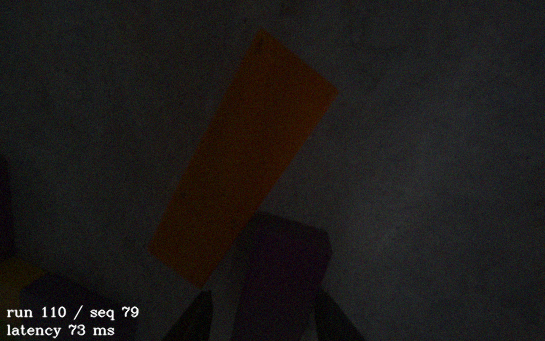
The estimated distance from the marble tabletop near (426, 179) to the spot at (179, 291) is 5 inches.
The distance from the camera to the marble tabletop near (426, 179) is 3 inches.
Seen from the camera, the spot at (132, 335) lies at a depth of 4 inches.
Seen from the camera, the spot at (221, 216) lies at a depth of 3 inches.
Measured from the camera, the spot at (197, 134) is 3 inches away.
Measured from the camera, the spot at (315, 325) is 4 inches away.
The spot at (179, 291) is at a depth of 4 inches.
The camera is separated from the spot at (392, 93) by 3 inches.
